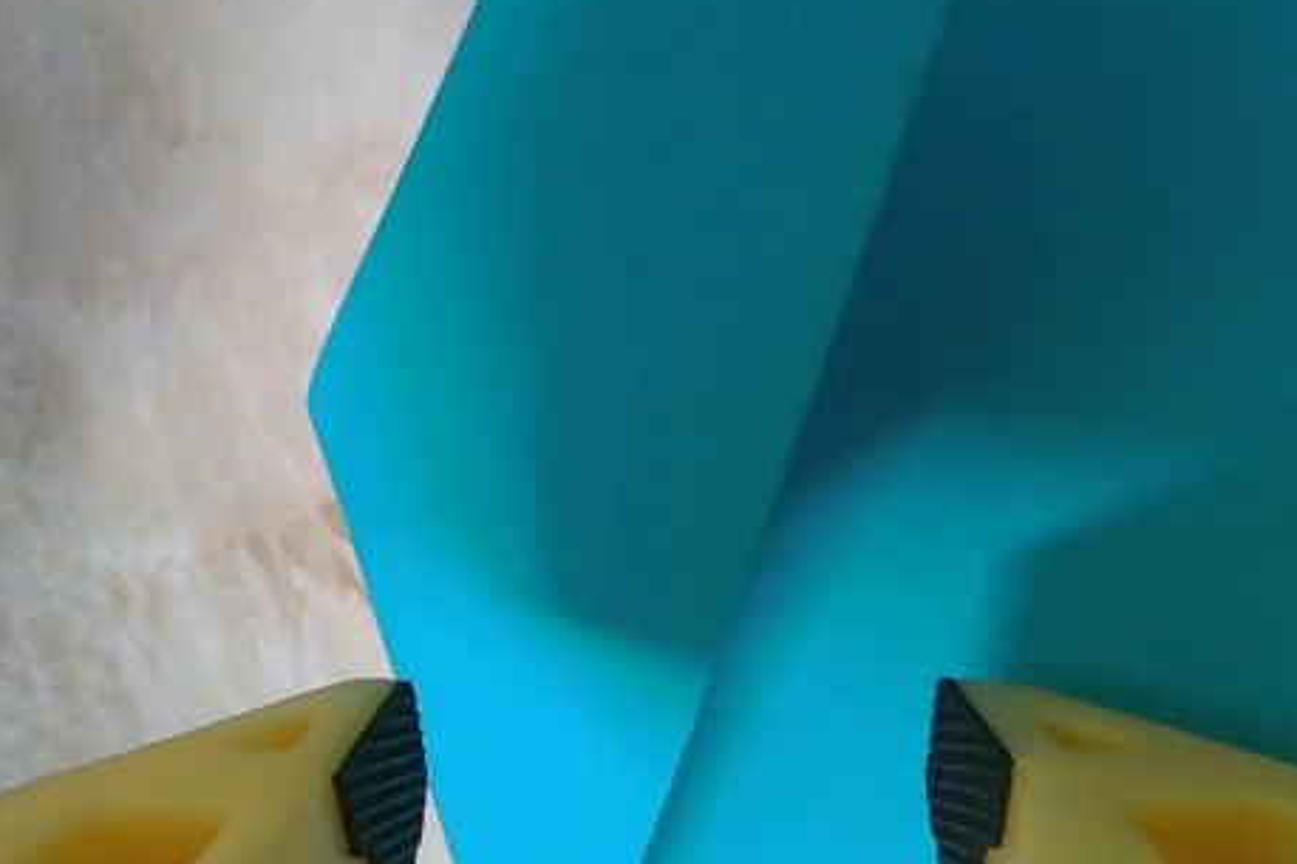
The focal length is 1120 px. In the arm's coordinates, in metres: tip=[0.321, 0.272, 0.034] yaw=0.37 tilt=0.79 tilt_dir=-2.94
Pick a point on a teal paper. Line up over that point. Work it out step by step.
Teal paper: pixel (1190, 400)
Where the gripper would land: (840, 619)
Offset right in the image ≈ 0.029 m
Offset up in the image ≈ 0.032 m
Image right, in the arm's axes = (cos(yaw), sin(yaw)) = (cos(0.37), sin(0.37)) = (0.932, 0.362)
Image up, in the arm's axes = (-sin(yaw), cos(yaw)) = (-0.362, 0.932)
Move = offset right × image right + offset up × image up = 0.029 × (0.932, 0.362) + 0.032 × (-0.362, 0.932) = (0.015, 0.040) m
Goal = tip + move = (0.321, 0.272) + (0.015, 0.040) = (0.336, 0.312) m
Distance to move = √(0.015² + 0.040²) = 0.043 m
Lined up before the move (within 0.02 m)? 0.043 ≥ 0.02, so no
